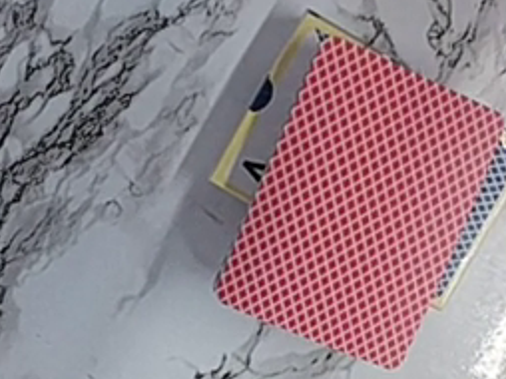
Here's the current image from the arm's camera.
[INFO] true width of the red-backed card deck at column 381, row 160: 6.2cm
